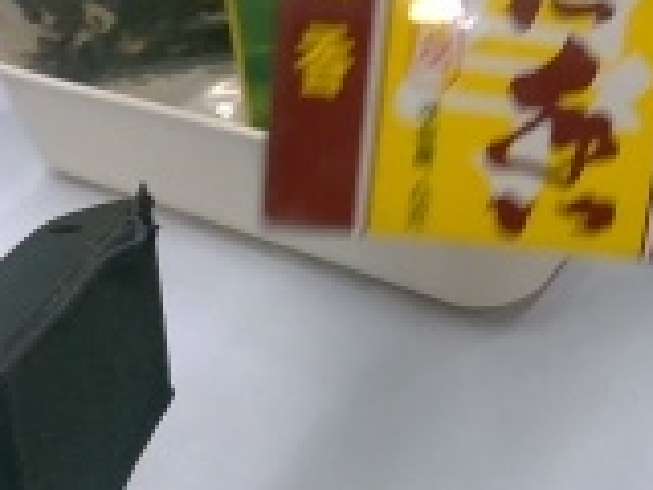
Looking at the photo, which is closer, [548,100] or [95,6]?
[548,100]

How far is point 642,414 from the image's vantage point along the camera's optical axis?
225 millimetres

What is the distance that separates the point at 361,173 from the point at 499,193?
2.1cm

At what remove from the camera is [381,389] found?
0.805 feet

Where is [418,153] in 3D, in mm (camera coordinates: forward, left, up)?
(130, -14, 13)

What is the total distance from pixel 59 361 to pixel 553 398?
176mm

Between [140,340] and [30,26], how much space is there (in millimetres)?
267

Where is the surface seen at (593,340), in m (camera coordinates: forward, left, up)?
(0.250, -0.078, -0.028)

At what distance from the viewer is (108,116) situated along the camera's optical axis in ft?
0.995

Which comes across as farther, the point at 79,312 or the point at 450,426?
the point at 450,426

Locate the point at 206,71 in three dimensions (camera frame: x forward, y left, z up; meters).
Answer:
(0.340, 0.043, 0.064)

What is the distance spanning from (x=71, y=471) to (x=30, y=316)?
0.015 metres

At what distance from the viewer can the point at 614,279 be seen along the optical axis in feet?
0.890

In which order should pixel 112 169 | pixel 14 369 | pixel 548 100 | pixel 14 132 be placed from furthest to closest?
1. pixel 14 132
2. pixel 112 169
3. pixel 548 100
4. pixel 14 369

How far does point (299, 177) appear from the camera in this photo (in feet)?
0.434

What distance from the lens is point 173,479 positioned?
22.9 cm

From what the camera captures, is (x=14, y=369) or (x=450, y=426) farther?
(x=450, y=426)

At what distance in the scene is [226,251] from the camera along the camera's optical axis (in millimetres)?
308

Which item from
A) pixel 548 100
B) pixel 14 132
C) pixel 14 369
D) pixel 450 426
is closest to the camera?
pixel 14 369

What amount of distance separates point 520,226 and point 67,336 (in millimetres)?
70

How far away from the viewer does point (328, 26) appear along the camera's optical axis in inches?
5.10

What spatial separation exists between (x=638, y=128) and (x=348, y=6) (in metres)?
0.045

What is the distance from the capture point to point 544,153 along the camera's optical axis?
0.421ft
